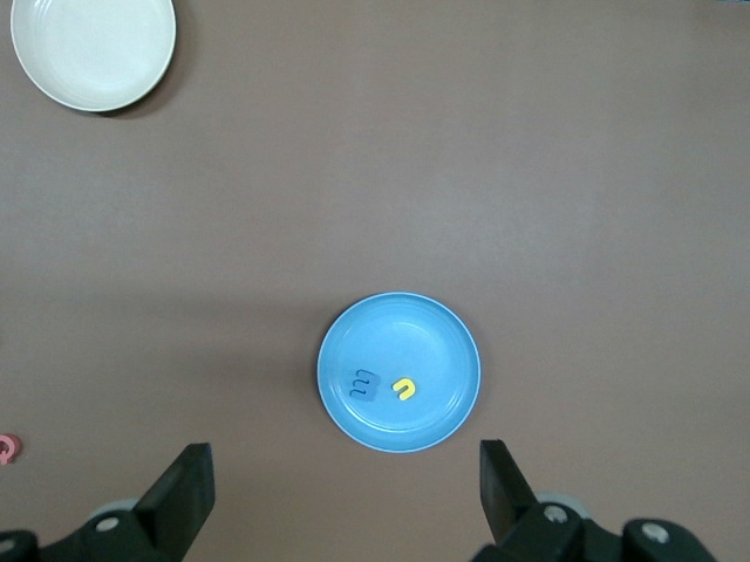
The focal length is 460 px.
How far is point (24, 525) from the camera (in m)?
0.59
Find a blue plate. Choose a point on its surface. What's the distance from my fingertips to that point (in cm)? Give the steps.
Where the fingertips would meet: pixel (347, 447), depth ≈ 16.4 cm
Blue plate: pixel (400, 369), depth ≈ 56.3 cm
Forward = object depth - fingertip depth = 56.3 - 16.4 = 39.9 cm
Right of the fingertips ≈ 3.9 cm
Down from the fingertips ≈ 4.8 cm
Straight-line distance = √(forward² + right² + down²) = √(39.9² + 3.9² + 4.8²) = 40.4 cm
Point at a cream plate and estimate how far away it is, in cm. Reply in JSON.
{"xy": [95, 55], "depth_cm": 55.5}
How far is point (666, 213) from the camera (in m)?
0.55
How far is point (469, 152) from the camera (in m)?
0.56
